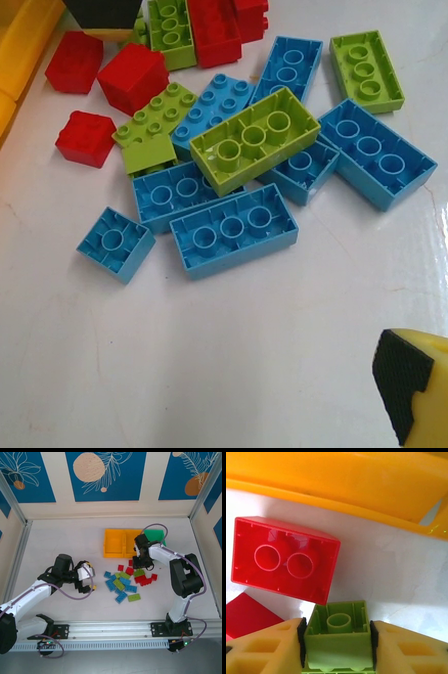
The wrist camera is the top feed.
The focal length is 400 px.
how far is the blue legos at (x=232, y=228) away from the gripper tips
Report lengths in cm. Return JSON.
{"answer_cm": 14.0}
